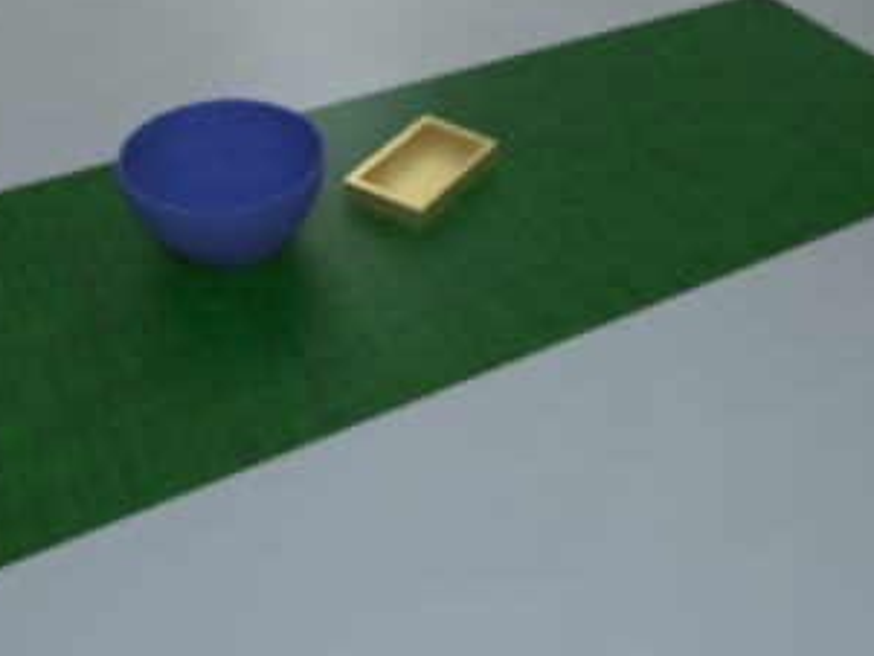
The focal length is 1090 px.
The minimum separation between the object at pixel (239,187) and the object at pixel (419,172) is 2.3 cm.
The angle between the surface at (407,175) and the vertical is 89 degrees.
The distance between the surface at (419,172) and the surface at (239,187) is 9.8 cm.
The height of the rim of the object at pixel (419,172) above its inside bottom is 1.0 cm.
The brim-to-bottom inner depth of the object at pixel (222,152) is 4.5 cm.
